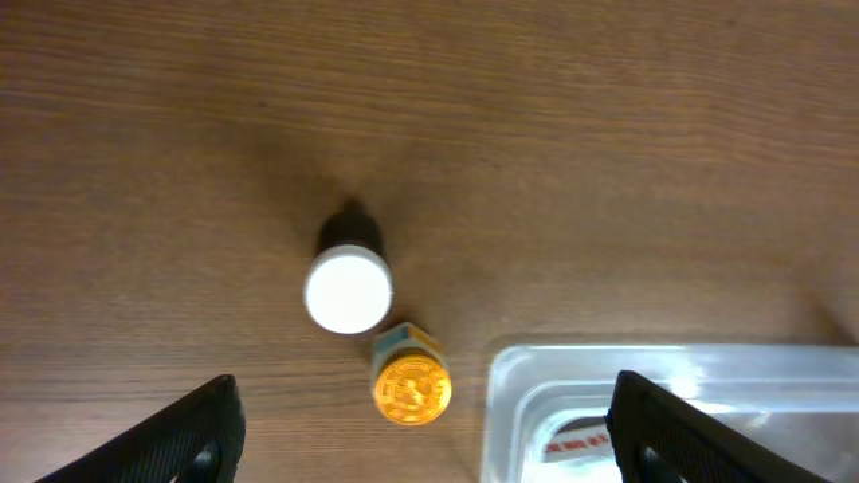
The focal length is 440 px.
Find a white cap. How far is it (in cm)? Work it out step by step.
Position in the image: (346, 287)
Edge pixels: (348, 244), (348, 333)
Apparent span = 333 - 244 = 89 px
Real span ≈ 3.3 cm
Distance from the camera = focal length * real span / apparent span = 440 * 3.3 / 89 = 16.3 cm
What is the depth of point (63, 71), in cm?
23.1
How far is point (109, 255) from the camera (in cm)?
24.4
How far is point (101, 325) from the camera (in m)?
0.248
